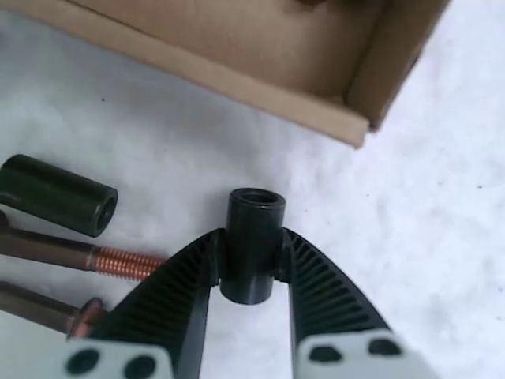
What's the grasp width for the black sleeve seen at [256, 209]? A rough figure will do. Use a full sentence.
A gripper closing on the black sleeve seen at [256, 209] needs an opening of about 17 millimetres.

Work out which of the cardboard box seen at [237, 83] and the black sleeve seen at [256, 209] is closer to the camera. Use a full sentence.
Looking at the cardboard box seen at [237, 83] and the black sleeve seen at [256, 209], what sits nearer the lens is the cardboard box.

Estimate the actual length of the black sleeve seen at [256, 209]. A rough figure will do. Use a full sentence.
The length of the black sleeve seen at [256, 209] is about 38 millimetres.

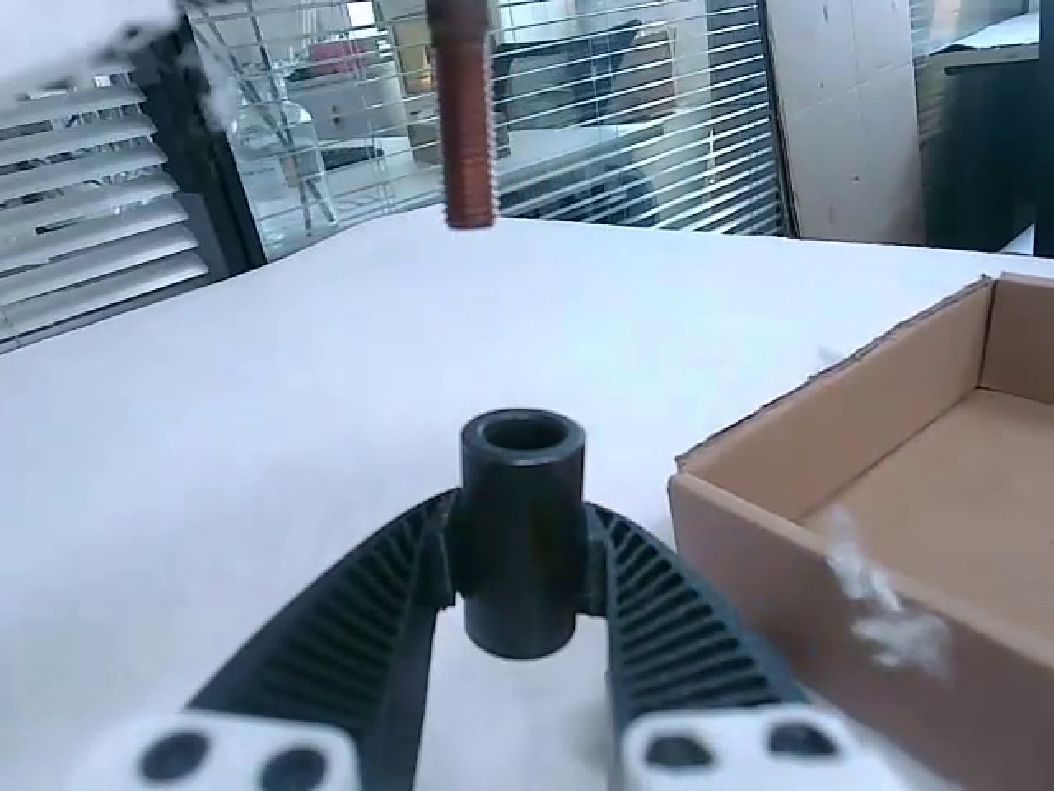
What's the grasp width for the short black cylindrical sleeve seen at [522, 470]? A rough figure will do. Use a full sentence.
A gripper closing on the short black cylindrical sleeve seen at [522, 470] needs an opening of about 22 millimetres.

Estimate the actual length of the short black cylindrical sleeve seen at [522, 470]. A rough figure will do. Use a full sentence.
The length of the short black cylindrical sleeve seen at [522, 470] is about 40 millimetres.

